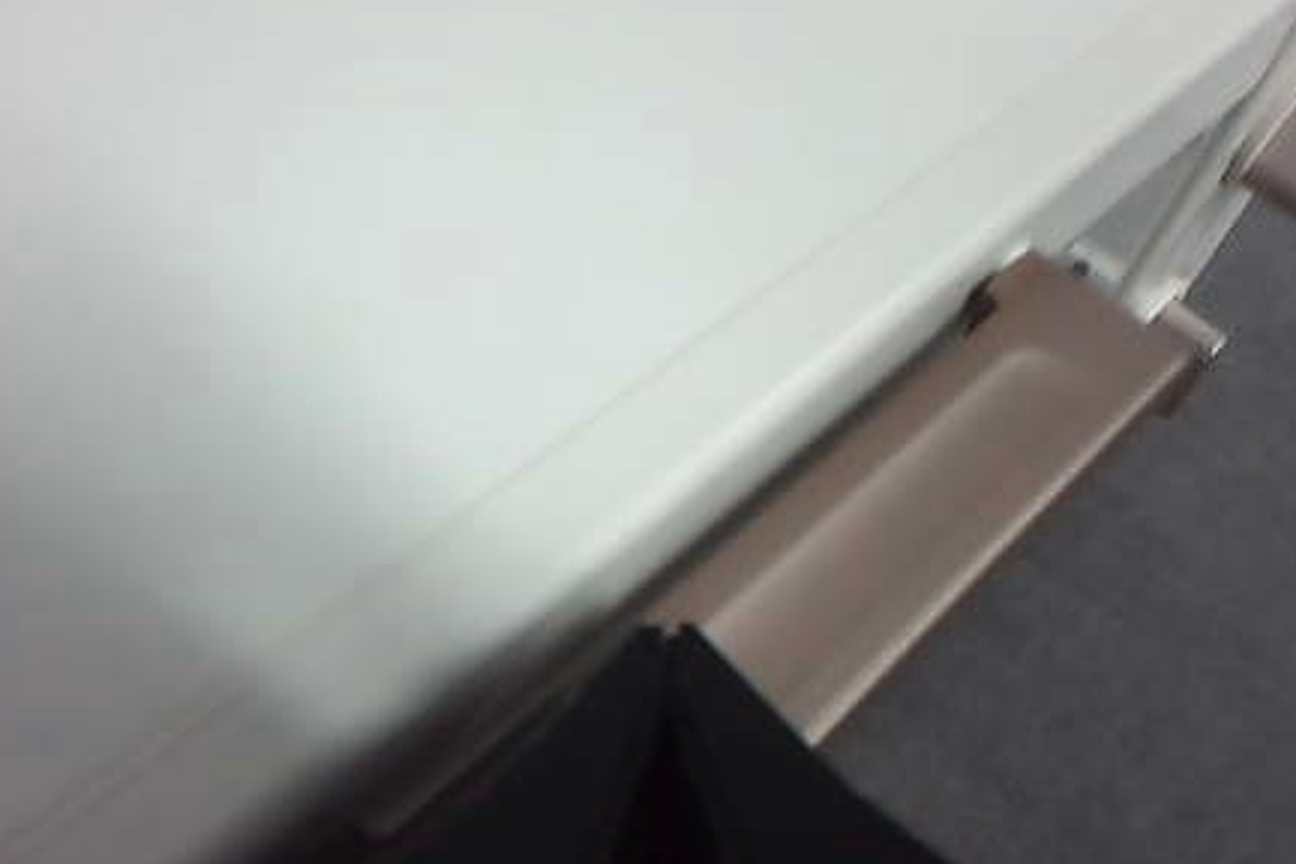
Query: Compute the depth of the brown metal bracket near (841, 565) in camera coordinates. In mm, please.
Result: 156
